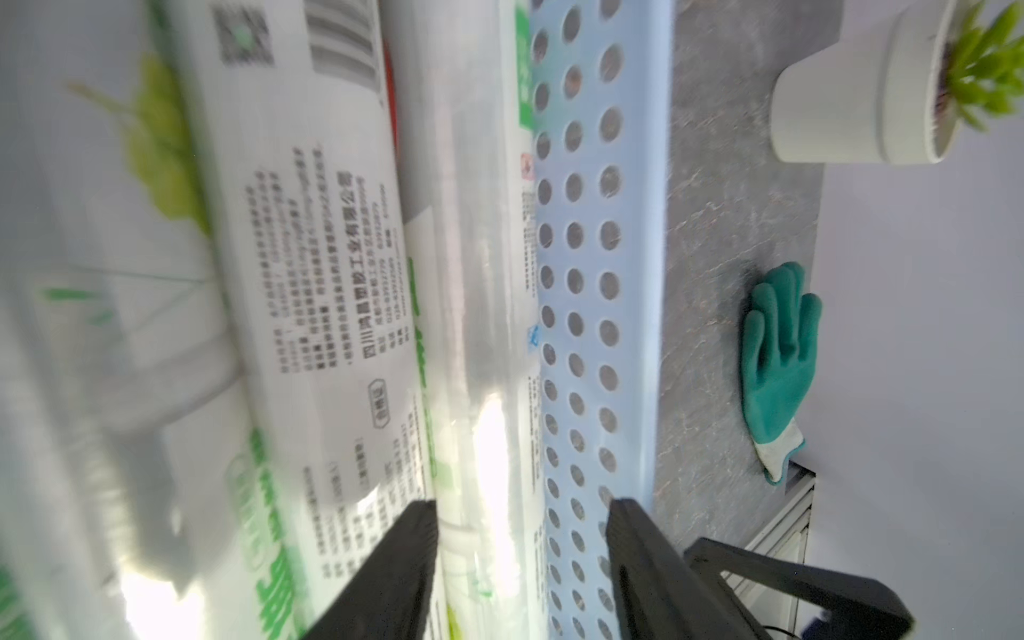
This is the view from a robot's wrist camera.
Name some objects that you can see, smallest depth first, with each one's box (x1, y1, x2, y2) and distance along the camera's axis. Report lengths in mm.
- light blue perforated basket: [531, 0, 674, 638]; 103 mm
- white plant pot: [770, 0, 972, 164]; 221 mm
- green glove: [741, 262, 822, 484]; 311 mm

